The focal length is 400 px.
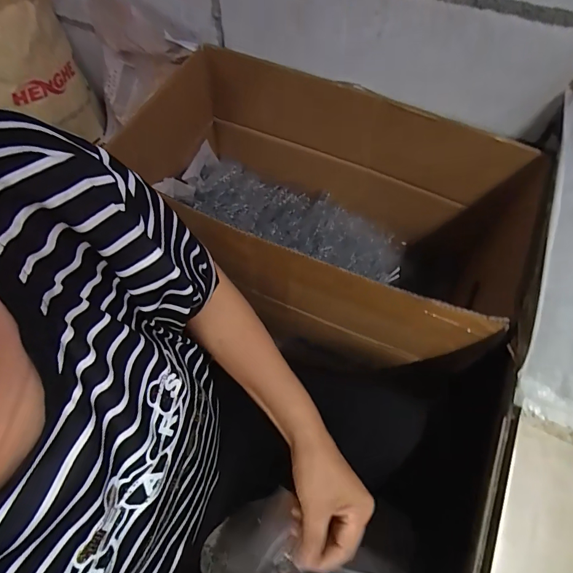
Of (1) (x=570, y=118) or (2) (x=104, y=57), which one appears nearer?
(1) (x=570, y=118)

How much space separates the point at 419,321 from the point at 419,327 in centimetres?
1.6

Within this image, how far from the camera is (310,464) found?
382mm

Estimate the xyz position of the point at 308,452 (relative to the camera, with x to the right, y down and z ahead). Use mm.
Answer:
(21, 158, 385)

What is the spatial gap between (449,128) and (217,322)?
0.49 m

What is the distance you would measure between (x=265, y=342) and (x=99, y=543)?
0.727 feet

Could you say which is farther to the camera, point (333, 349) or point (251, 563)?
point (333, 349)

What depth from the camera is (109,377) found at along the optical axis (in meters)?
0.26

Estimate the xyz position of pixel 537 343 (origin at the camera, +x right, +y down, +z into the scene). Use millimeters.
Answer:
(270, 61, 441)

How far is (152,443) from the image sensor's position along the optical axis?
29.5 cm

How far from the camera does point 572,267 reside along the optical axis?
482 mm

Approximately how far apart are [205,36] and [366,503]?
0.83 meters

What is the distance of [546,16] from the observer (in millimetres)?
597

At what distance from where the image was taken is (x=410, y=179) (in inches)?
30.21

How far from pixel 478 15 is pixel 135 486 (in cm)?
72.7

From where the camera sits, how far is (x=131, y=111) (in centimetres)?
95.1

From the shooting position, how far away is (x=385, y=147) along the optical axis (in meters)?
0.73

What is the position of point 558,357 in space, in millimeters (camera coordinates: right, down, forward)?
(287, 75, 432)

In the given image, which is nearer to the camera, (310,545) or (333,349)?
(310,545)

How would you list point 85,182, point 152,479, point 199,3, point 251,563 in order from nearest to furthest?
point 85,182, point 152,479, point 251,563, point 199,3

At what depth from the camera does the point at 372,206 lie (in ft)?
2.84

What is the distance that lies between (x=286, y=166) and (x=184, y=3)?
1.122ft

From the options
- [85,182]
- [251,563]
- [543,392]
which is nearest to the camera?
[85,182]
